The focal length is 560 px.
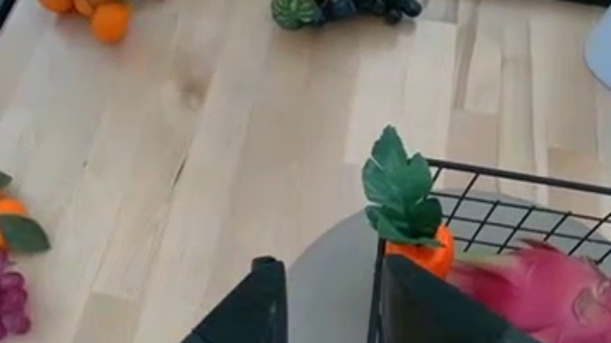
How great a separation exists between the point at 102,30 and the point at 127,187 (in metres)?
0.170

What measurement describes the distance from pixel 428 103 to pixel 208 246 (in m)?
0.254

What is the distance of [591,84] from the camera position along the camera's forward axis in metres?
0.576

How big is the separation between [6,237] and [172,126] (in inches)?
6.99

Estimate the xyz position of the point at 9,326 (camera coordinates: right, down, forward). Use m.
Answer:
(-0.230, 0.121, 0.417)

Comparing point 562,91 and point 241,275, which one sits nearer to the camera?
point 241,275

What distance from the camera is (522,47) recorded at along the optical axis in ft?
1.955

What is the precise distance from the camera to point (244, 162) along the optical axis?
52.0 cm

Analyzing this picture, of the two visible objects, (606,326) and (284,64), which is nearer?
(606,326)

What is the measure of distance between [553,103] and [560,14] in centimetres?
11.9

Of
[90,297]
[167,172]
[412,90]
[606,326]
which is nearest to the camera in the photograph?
[606,326]

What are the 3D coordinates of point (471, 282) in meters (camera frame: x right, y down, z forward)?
(0.122, 0.082, 0.417)

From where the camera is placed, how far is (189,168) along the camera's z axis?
51.4cm

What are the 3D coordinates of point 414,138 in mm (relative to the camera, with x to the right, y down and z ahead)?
(103, -31, 539)

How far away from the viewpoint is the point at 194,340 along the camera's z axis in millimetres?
71

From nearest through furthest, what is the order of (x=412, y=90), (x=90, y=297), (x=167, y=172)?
1. (x=90, y=297)
2. (x=167, y=172)
3. (x=412, y=90)

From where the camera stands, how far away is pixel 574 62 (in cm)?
58.9

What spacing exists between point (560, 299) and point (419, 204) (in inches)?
5.12

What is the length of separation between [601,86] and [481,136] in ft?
0.466

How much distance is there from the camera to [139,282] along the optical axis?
1.518ft

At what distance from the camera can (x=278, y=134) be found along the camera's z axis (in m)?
0.535

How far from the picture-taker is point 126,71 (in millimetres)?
562

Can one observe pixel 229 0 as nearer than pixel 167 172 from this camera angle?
No
